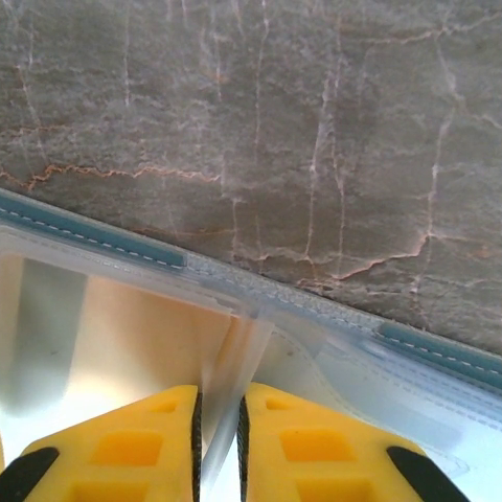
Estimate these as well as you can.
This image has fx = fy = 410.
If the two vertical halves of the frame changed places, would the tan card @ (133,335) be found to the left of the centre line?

no

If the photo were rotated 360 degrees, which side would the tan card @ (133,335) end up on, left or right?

left

